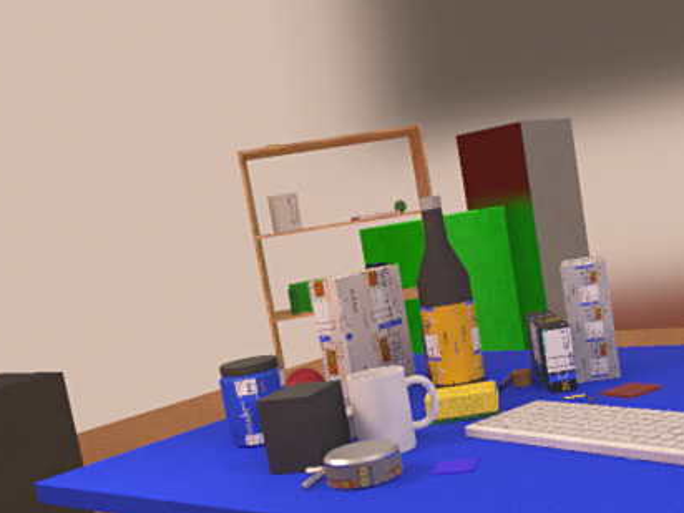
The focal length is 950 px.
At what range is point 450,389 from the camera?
50.72 inches

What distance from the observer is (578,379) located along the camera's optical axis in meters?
1.356

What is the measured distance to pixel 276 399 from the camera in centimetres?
113.4

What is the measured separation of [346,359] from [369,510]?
551 millimetres

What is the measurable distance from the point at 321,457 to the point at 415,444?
0.125 metres

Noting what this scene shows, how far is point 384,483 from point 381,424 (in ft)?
0.421

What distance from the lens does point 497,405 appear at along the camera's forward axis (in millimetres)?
1236

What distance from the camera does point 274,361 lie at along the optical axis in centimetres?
133.5

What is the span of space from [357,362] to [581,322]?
1.171 feet

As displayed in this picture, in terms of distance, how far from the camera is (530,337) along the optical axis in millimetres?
1471

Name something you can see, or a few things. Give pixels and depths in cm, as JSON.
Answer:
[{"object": "keyboard", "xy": [666, 437], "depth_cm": 93.2}, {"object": "jar", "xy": [244, 392], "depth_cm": 130.9}, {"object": "box", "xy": [302, 425], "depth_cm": 112.3}]

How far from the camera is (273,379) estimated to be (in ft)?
4.336

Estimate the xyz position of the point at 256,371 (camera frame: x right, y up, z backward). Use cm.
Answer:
(-11.7, -15.7, -131.3)

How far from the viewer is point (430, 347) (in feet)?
4.354

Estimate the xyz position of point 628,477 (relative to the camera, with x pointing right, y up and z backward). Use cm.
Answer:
(27.5, -21.2, -88.1)
